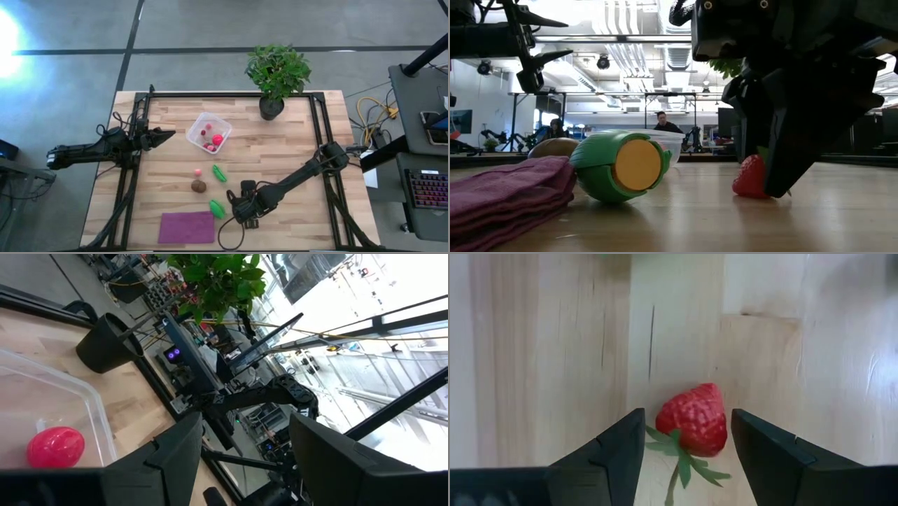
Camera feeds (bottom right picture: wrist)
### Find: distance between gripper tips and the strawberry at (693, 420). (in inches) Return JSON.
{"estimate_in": 0.4}

